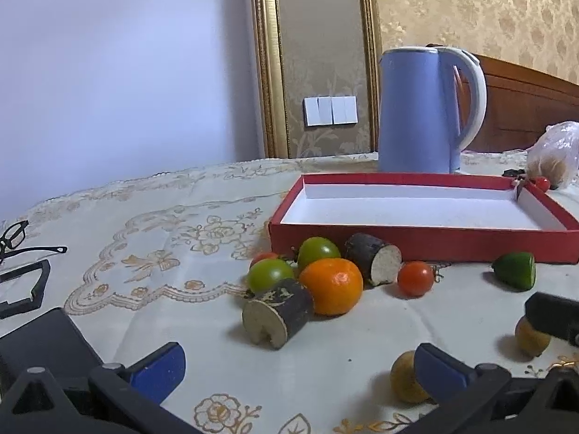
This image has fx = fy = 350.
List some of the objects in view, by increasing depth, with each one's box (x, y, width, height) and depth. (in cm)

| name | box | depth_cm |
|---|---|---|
| brown round fruit | [390, 351, 40, 53] | 15.9 |
| brown round fruit | [515, 316, 36, 41] | 17.2 |
| dark brown yam piece | [242, 278, 71, 72] | 19.9 |
| orange tangerine | [299, 258, 64, 58] | 22.9 |
| green tomato | [247, 258, 47, 36] | 24.6 |
| red cherry tomato | [397, 261, 38, 36] | 24.7 |
| dark brown yam piece | [345, 233, 57, 53] | 26.0 |
| green tomato | [297, 236, 44, 36] | 27.3 |
| blue electric kettle | [379, 47, 108, 126] | 51.0 |

